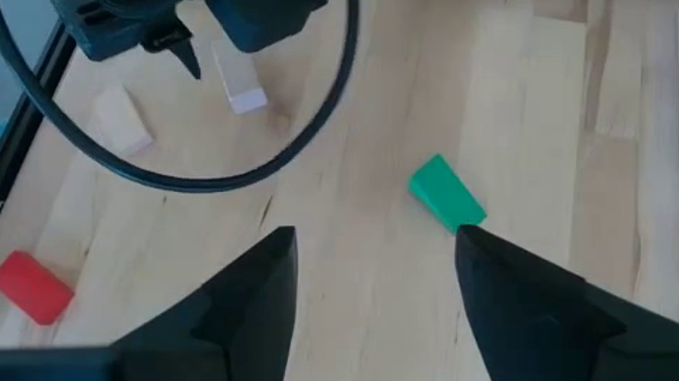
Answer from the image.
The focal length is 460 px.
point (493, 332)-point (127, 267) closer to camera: point (493, 332)
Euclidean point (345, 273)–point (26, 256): 265mm
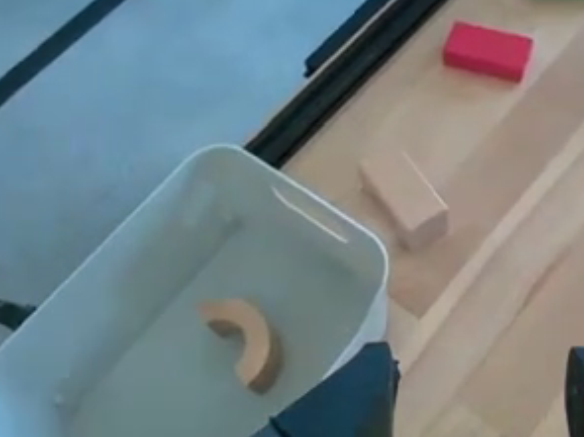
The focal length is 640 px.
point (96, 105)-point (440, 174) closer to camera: point (440, 174)
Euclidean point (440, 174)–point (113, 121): 1328mm
